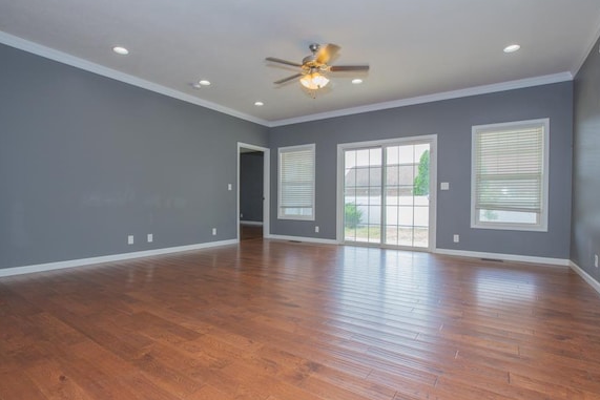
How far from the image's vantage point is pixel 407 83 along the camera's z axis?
199 inches

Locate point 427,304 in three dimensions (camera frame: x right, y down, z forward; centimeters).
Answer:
(123, 101, 288)

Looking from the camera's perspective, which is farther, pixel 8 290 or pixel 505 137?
pixel 505 137

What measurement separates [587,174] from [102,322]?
556 centimetres

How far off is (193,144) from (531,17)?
5.35 meters

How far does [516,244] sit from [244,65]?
5.19 m

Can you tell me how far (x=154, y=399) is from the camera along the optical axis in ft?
4.94

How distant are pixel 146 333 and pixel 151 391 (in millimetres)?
784

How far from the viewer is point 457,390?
62.4 inches

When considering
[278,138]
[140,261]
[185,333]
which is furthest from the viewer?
[278,138]

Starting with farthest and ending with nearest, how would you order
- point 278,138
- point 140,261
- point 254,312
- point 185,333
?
1. point 278,138
2. point 140,261
3. point 254,312
4. point 185,333

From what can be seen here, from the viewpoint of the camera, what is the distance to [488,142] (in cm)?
521

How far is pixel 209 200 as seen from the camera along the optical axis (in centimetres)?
628

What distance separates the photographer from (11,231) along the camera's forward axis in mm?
3757

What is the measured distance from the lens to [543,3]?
2.94 meters

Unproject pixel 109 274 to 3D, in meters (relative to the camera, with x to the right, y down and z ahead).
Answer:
(-2.50, 0.98, 3.95)

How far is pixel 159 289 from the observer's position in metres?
3.36

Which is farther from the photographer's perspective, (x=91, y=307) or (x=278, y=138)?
(x=278, y=138)

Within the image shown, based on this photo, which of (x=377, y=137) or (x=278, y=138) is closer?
(x=377, y=137)

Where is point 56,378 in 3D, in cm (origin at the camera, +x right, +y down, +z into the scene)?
(-137, 101, 168)

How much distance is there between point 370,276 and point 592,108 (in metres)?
3.39

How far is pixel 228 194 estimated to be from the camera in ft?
22.0

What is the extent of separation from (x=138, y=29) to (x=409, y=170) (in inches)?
193
